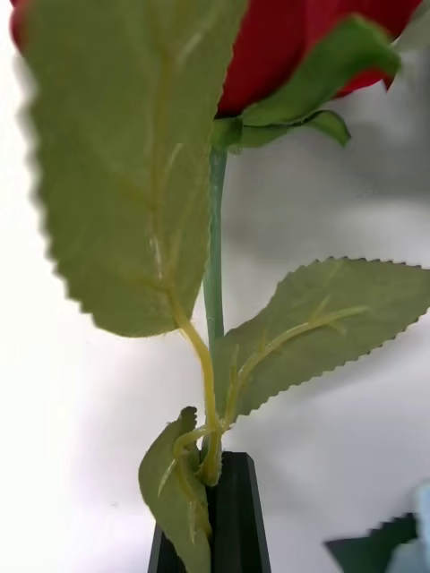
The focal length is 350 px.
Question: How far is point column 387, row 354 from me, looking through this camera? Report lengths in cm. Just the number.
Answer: 11.5

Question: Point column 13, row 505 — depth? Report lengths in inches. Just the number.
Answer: 4.7

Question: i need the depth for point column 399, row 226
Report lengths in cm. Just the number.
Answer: 11.7

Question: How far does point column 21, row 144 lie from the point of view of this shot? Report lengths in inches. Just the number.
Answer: 5.0

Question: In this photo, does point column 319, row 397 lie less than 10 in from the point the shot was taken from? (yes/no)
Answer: Yes

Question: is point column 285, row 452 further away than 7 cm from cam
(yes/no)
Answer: Yes

